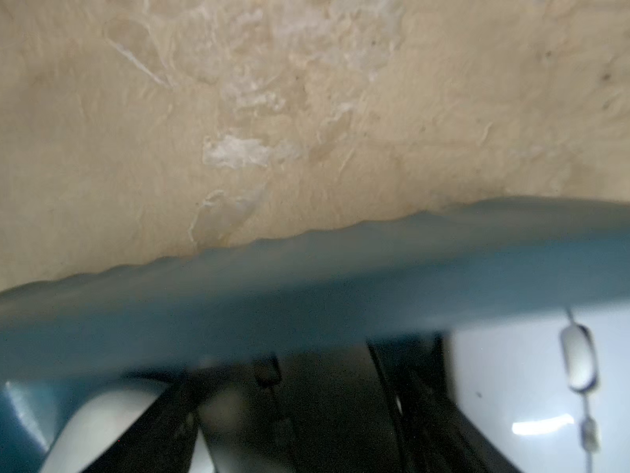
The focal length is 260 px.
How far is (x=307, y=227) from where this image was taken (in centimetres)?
8.0

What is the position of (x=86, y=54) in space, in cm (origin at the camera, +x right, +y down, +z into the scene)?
(-6.3, -4.7, 6.9)

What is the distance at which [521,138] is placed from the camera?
0.238ft

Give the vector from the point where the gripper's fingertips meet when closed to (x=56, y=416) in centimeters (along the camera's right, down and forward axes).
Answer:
(-9.4, 1.6, 0.1)

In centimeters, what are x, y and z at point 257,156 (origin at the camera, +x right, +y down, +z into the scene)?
(-1.7, -2.2, 7.5)

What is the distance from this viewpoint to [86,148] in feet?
0.248

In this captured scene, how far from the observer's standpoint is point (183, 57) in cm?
6.9

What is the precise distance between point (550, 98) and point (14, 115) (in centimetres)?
15.0

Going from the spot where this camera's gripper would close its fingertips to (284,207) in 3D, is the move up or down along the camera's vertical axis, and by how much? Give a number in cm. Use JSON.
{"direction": "up", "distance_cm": 5.6}

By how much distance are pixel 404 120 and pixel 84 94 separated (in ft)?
0.297

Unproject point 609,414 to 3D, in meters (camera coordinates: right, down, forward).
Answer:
(0.069, 0.039, 0.066)

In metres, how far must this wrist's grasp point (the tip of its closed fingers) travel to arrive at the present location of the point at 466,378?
0.052

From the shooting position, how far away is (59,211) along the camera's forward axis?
3.16 inches

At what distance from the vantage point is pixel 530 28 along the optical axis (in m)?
0.066

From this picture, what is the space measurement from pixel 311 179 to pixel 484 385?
0.067 metres

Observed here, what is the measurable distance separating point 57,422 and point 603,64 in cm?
20.3

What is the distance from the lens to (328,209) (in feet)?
0.257

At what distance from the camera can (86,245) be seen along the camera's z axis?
0.083 m

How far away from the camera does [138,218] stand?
80mm

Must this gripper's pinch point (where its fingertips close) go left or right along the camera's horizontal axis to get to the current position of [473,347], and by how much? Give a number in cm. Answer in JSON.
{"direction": "right", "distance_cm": 4.3}

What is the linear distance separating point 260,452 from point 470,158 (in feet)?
0.345
